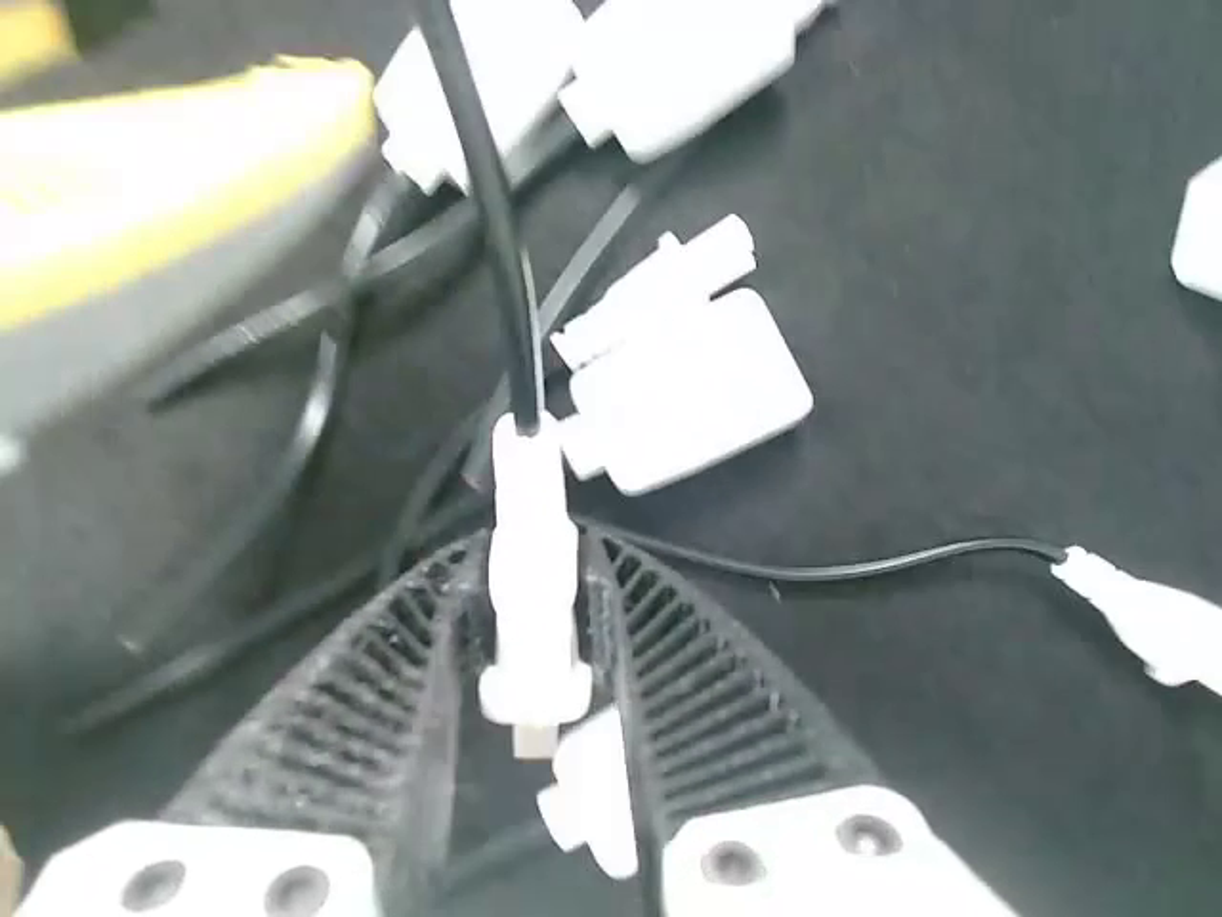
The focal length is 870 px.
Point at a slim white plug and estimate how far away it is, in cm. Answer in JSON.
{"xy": [529, 488], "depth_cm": 12.6}
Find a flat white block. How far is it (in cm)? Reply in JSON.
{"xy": [680, 390], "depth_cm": 19.5}
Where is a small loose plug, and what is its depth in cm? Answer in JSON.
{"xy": [1146, 621], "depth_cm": 19.9}
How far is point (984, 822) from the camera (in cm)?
19.9
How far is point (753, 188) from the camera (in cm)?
22.4
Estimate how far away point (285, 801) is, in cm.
8.0
